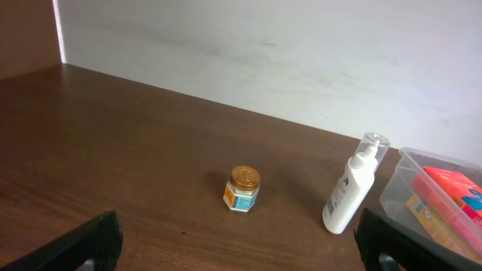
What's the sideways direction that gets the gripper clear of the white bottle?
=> Left.
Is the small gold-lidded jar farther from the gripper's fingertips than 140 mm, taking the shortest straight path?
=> Yes.
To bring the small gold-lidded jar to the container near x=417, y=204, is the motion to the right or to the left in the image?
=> Right.
